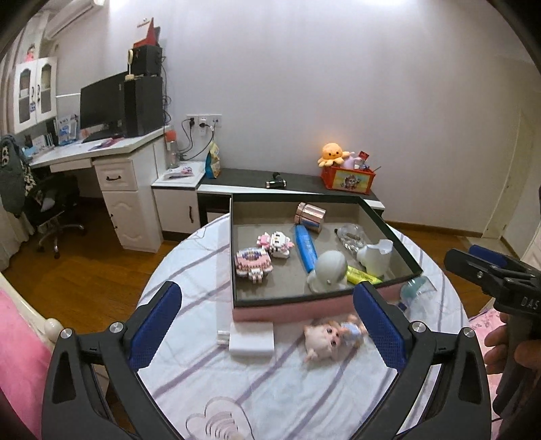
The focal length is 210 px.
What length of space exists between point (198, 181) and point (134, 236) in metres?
0.57

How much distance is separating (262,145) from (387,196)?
3.709 feet

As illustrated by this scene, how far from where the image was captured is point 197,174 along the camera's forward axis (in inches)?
49.16

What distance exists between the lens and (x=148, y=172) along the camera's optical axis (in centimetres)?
107.1

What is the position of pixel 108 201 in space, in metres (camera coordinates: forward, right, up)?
(0.998, -0.955, 0.131)

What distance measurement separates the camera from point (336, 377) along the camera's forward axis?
18.0 centimetres

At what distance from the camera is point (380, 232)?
1.176 feet

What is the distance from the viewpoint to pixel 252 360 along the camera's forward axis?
0.20 meters

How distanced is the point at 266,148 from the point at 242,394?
4.596 feet

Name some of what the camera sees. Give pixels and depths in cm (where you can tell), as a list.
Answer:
- doll (333, 337): 19.9 cm
- round striped table (271, 399): 15.8 cm
- orange toy crate (348, 178): 126.0 cm
- low cabinet (291, 183): 133.1 cm
- office chair (51, 210)
- white charger (252, 340): 20.2 cm

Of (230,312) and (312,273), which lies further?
(312,273)

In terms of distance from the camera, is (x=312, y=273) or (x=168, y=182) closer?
(x=312, y=273)

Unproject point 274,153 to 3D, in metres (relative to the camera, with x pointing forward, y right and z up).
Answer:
(1.401, 0.064, 0.480)

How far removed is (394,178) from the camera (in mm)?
1459

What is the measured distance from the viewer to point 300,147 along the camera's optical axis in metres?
1.37

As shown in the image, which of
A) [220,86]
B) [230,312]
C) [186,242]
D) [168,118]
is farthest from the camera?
[168,118]

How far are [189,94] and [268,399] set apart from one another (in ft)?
5.04

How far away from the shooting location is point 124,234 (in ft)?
3.80
